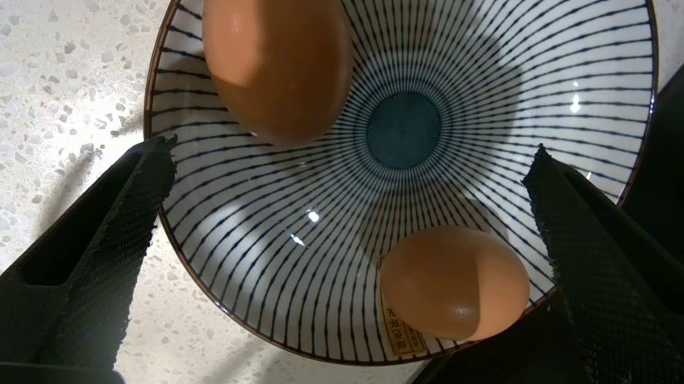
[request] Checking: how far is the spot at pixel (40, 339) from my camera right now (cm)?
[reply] 6.5 centimeters
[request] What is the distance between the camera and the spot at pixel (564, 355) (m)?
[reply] 0.248 meters
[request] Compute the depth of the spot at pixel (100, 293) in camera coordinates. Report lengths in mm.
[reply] 83 millimeters
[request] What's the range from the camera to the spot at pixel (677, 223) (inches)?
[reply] 9.2 inches
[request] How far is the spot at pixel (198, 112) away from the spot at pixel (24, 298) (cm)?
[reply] 8.6 centimeters
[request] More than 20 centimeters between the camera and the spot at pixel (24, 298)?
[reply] no
